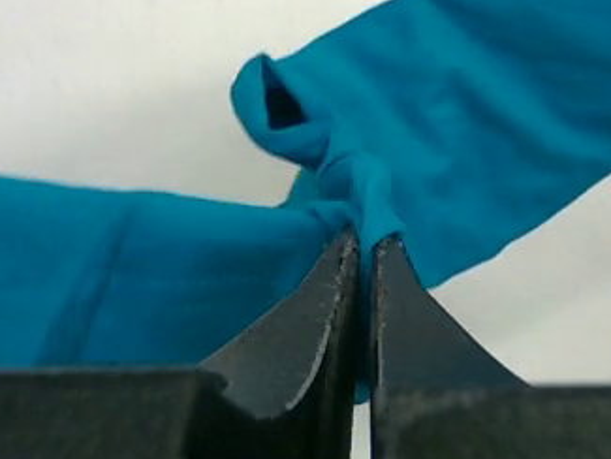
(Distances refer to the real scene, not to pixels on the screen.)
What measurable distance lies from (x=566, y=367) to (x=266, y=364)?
0.61m

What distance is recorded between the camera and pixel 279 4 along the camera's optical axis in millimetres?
661

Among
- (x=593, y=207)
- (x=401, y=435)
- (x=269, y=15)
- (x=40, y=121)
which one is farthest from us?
(x=593, y=207)

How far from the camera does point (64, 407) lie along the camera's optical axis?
36 millimetres

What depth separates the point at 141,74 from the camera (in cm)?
57.8

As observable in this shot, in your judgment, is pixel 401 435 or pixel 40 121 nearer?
pixel 401 435

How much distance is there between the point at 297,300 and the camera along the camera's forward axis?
108 mm

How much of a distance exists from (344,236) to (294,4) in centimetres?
56.3

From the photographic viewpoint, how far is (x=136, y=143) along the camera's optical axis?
55.5 cm

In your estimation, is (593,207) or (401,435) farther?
(593,207)

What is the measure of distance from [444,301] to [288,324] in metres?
0.53

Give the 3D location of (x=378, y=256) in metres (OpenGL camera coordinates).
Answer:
(0.013, -0.005, -0.130)

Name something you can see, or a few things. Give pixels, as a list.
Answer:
- cloth (542, 110)

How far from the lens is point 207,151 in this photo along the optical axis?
22.69 inches

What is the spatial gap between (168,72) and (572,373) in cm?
43.2

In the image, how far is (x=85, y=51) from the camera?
56.5 cm

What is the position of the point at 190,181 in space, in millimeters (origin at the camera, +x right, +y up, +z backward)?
(-84, 37, -562)

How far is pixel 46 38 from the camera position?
55.7cm
